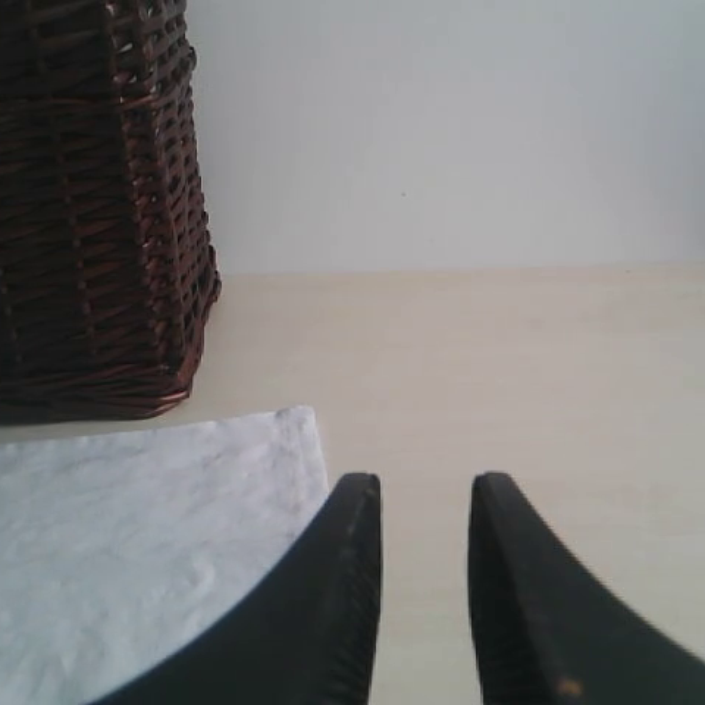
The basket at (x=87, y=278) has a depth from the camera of 42.8 centimetres.
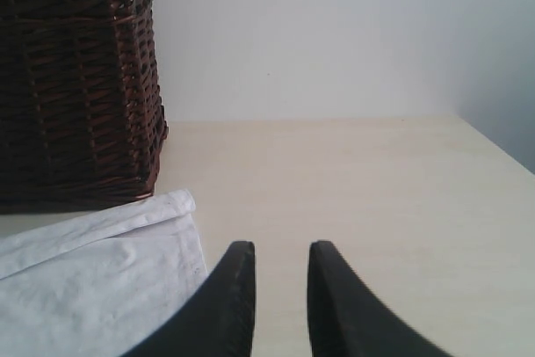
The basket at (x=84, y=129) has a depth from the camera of 43.2 centimetres.
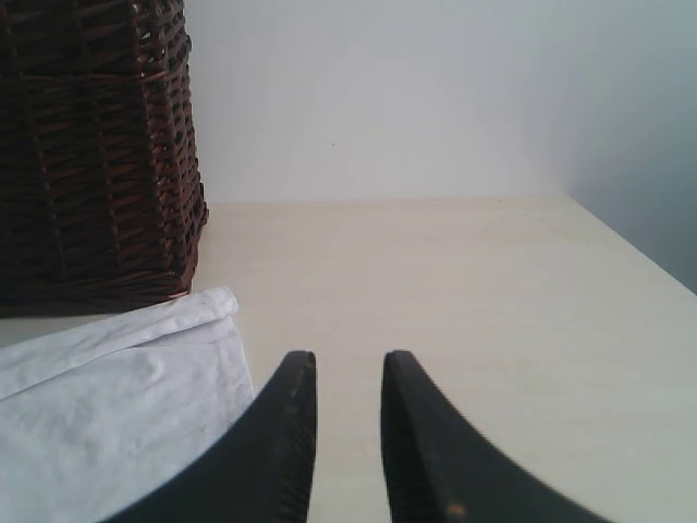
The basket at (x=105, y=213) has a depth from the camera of 43.2 centimetres.
